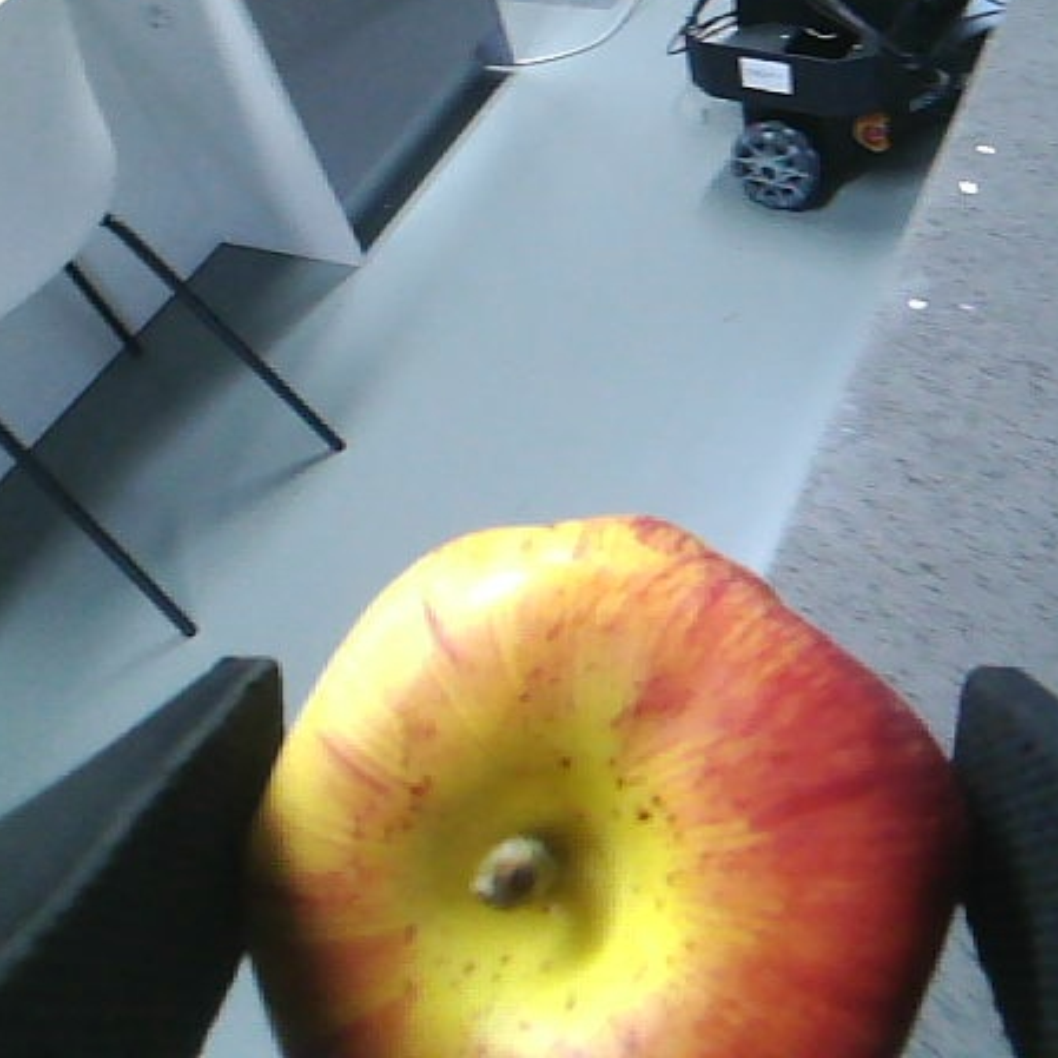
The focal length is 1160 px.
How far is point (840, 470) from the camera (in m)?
0.482
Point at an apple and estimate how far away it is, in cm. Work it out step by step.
Pixel: (594, 809)
Endpoints: (269, 787), (955, 787)
Size in the image = 955 - 269 = 686 px
Physical size ~ 6.2 cm
Depth = focal length * physical size / size in the image = 1160 * 6.2 / 686 = 10.5 cm
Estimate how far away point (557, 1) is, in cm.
256.5
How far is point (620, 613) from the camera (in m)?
0.106
